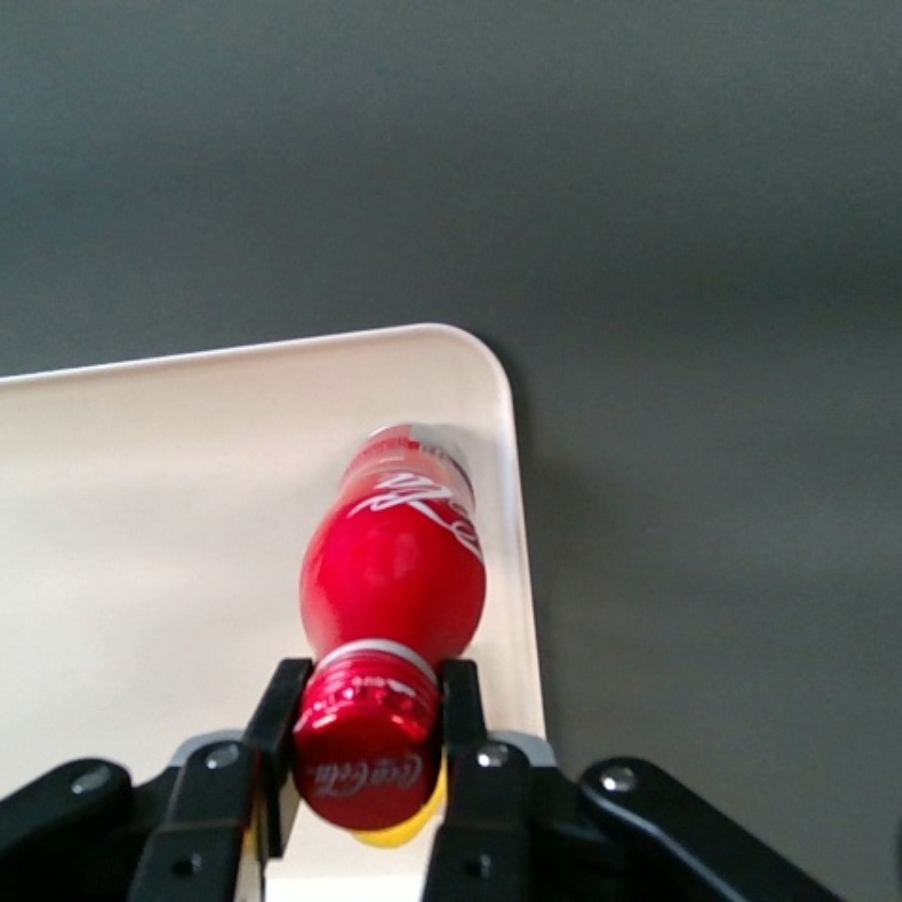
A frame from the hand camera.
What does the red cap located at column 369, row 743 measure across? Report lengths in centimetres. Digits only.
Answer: 2.5
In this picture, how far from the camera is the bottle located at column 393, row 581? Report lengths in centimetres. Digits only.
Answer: 16.0
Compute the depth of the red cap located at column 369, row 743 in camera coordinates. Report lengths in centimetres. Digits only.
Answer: 12.3
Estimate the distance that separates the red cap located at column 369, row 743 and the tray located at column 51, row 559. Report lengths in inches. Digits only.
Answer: 10.8
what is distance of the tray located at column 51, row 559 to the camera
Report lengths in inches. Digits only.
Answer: 13.5
